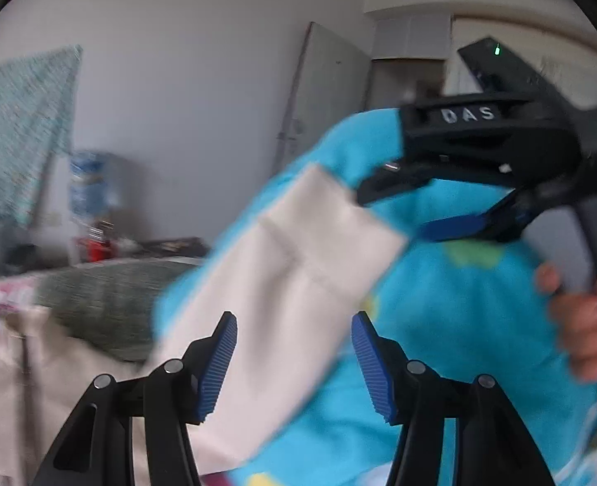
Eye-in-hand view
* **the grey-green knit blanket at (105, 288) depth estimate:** 357 mm
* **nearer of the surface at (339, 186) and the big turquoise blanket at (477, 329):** the big turquoise blanket at (477, 329)
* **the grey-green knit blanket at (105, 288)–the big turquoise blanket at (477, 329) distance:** 524 mm
